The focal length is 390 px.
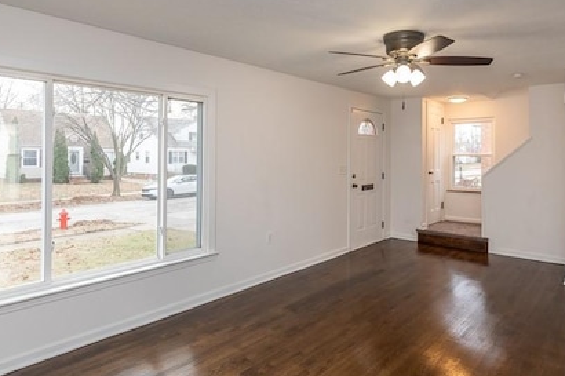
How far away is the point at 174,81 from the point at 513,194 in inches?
188

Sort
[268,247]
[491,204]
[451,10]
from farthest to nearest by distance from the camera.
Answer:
[491,204] → [268,247] → [451,10]

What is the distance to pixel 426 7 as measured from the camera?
2402mm

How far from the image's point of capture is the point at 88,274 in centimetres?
337

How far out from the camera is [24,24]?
2.82 meters

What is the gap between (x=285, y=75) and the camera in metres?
4.68

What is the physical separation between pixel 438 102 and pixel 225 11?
5.29m

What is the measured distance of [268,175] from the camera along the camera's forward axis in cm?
460

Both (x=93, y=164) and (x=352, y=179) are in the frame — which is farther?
(x=352, y=179)

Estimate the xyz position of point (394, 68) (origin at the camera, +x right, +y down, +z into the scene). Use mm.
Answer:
(923, -982, 3000)

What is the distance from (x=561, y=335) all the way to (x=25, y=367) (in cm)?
404

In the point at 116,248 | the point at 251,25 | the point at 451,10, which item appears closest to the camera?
the point at 451,10

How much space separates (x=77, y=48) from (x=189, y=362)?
2486mm

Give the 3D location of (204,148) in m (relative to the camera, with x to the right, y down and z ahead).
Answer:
(-0.77, -0.42, 3.99)

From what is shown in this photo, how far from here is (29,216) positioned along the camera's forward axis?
304cm

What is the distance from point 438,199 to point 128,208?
552cm

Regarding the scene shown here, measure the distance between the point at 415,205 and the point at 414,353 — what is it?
3841mm

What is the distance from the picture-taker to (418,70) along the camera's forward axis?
2.90 metres

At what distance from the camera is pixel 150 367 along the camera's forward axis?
290 centimetres

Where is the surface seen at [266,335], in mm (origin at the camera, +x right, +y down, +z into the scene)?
(-109, 1193, 3307)

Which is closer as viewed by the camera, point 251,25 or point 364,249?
point 251,25

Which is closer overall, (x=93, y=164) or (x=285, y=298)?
(x=93, y=164)

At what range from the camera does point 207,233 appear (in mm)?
4080
